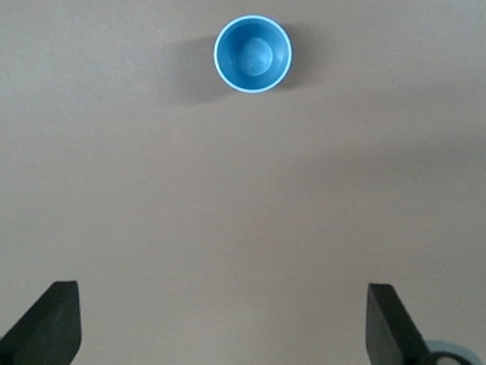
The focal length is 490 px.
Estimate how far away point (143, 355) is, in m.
0.639
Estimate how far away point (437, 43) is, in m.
0.598
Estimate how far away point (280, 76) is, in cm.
53.8
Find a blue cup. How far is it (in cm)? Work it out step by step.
Location: (254, 47)
Edges: (214, 54), (291, 54)
Span in pixels = 291 - 214 = 77 px
Real span ≈ 8.6 cm
Depth = focal length × real span / span in pixels = 490 × 8.6 / 77 = 54.7 cm
